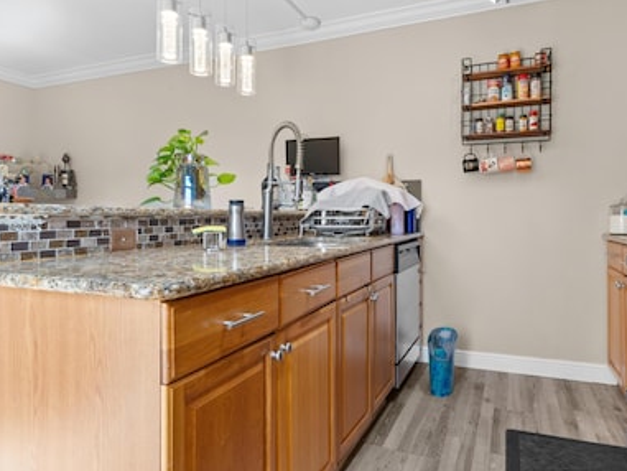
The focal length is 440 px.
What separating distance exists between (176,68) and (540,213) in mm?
3464

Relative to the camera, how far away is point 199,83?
407 cm

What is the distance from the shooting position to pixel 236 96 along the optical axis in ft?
12.8

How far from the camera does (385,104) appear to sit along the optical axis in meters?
3.24

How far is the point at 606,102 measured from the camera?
103 inches

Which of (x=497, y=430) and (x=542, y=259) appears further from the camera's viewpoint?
(x=542, y=259)

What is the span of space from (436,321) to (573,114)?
5.40 feet

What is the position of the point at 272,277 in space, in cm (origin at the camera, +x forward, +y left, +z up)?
(124, 11, -12)

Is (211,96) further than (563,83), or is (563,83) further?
(211,96)

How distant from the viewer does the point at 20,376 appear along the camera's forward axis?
109cm

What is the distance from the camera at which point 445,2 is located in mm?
2958

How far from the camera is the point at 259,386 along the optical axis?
3.88ft

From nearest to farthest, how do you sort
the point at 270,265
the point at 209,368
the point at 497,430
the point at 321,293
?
the point at 209,368, the point at 270,265, the point at 321,293, the point at 497,430

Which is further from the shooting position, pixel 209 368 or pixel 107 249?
pixel 107 249

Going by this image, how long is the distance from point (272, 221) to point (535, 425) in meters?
1.72

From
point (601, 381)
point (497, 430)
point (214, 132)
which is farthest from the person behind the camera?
point (214, 132)

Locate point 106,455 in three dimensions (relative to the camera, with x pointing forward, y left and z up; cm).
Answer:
(96, 43, -46)

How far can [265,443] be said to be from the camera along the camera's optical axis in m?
1.22

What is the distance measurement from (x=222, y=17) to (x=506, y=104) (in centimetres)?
221

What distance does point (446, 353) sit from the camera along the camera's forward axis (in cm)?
253

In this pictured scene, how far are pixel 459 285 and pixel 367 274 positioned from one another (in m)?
1.31

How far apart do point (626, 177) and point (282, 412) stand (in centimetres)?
255

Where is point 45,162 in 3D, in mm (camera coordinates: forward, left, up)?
(4860, 2879, 800)
